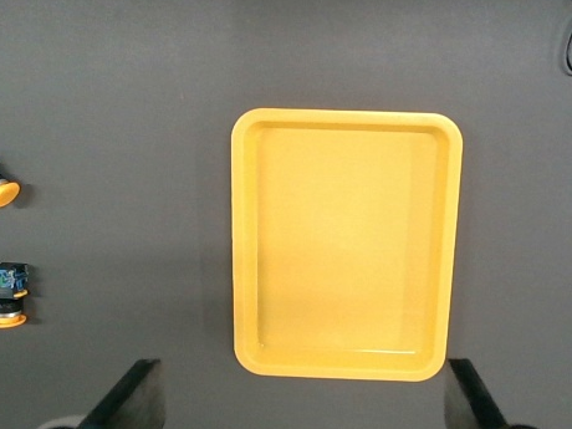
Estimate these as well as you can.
Of the spot at pixel (562,220) and the spot at pixel (168,306), nearest the camera position is the spot at pixel (562,220).
Of the spot at pixel (500,51) and the spot at pixel (405,428), nearest the camera position is the spot at pixel (500,51).
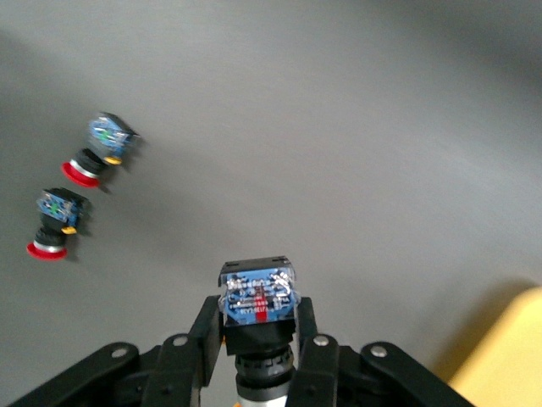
Of the spot at pixel (356,116) and the spot at pixel (158,381), nearest the camera position is the spot at pixel (158,381).
